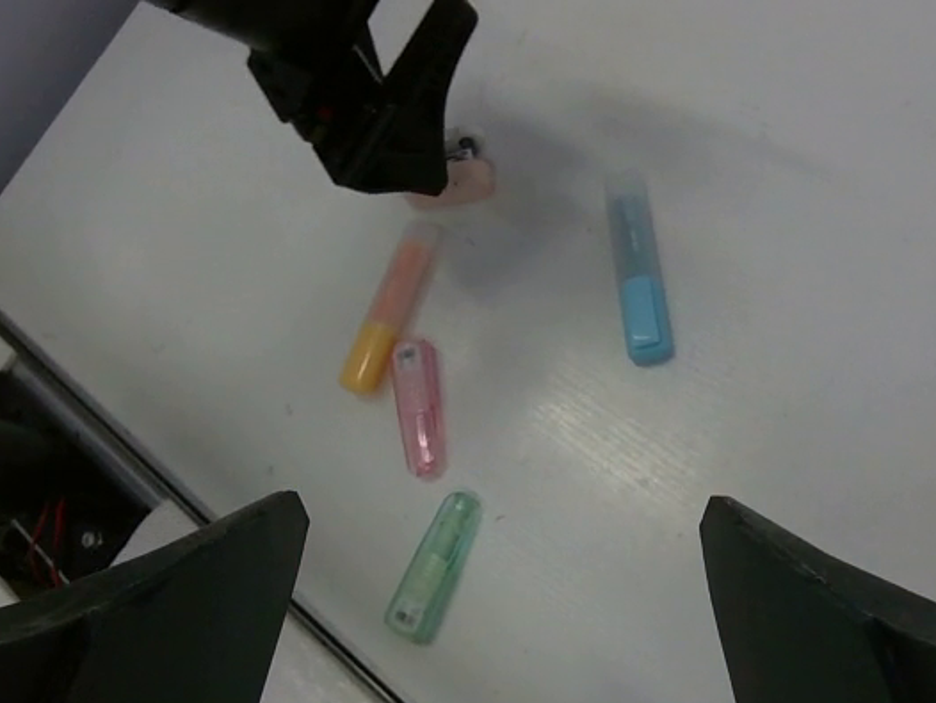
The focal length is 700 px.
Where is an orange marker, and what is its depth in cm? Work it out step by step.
Pixel: (365, 365)
Edges: (354, 392), (428, 223)
Span in pixels = sqrt((428 - 354)^2 + (392 - 223)^2) = 184 px
Real span ≈ 12.1 cm
Distance = focal length * real span / span in pixels = 700 * 12.1 / 184 = 46.0 cm
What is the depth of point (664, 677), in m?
0.34
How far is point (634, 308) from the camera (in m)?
0.38
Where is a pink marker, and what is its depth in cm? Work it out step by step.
Pixel: (413, 356)
Edges: (412, 341), (424, 477)
Span in pixels = sqrt((424 - 412)^2 + (477 - 341)^2) = 137 px
Real span ≈ 8.3 cm
Distance = focal length * real span / span in pixels = 700 * 8.3 / 137 = 42.4 cm
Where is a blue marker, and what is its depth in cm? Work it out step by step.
Pixel: (627, 200)
Edges: (616, 272), (660, 265)
Span in pixels = sqrt((660 - 616)^2 + (272 - 265)^2) = 45 px
Real span ≈ 2.5 cm
Distance = focal length * real span / span in pixels = 700 * 2.5 / 45 = 38.9 cm
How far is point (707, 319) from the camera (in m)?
0.38
